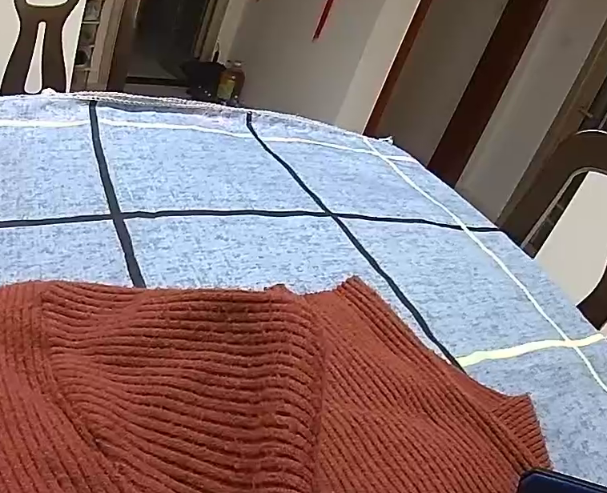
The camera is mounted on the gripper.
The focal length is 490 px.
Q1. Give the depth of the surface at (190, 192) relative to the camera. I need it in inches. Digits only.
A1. 13.4

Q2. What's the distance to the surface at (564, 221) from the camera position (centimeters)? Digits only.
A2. 143.4

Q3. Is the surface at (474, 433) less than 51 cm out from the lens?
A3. Yes

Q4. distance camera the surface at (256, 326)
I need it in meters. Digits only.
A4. 0.161

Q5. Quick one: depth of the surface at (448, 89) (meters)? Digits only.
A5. 2.971

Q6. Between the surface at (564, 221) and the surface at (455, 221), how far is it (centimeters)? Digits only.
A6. 117.7

